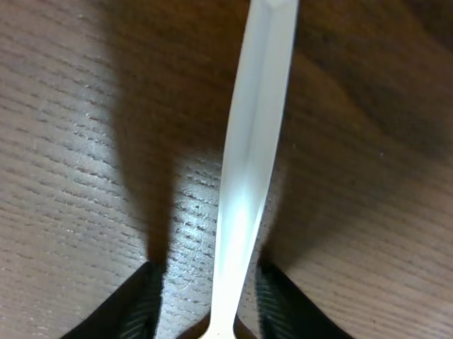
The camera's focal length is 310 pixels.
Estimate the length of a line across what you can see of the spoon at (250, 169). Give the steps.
Physical size ≈ 1.2 cm
Edges: (223, 165), (270, 172)
Size in pixels = √((270 - 223)² + (172 - 165)²) = 48 px
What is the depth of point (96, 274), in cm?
9.9
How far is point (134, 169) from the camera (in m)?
0.08
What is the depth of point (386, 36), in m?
0.06
